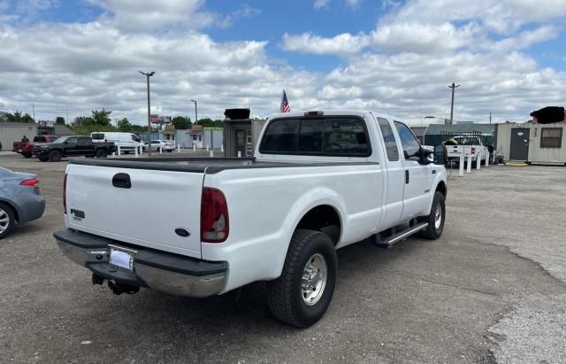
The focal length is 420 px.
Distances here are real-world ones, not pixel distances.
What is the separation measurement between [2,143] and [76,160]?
5674cm

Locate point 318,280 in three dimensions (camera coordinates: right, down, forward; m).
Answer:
(0.33, 0.90, 3.82)

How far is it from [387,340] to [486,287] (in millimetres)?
1886

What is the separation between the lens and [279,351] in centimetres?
325

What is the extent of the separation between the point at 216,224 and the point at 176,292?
0.55m

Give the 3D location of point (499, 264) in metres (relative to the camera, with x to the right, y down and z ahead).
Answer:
(2.87, 1.09, 5.53)

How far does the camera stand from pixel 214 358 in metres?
3.14

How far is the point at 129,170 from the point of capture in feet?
10.3

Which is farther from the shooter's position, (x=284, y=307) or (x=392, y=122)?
(x=392, y=122)

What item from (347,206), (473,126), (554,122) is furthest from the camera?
(473,126)

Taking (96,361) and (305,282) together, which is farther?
(305,282)

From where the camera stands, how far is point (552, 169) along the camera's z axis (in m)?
22.6

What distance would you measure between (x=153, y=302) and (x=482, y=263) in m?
4.21

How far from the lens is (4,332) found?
3.51 meters

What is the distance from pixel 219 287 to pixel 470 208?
872 cm

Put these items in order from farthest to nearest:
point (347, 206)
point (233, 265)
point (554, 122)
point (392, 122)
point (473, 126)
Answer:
point (473, 126)
point (554, 122)
point (392, 122)
point (347, 206)
point (233, 265)

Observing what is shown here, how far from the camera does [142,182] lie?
3.02m

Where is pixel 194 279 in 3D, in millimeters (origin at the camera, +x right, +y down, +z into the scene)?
(-579, 633, 2711)

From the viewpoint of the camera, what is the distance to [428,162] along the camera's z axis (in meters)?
5.79

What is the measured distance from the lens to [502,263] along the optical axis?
219 inches

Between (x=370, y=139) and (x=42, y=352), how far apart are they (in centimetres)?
371

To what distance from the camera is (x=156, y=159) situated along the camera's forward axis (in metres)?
4.71

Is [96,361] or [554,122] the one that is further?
[554,122]
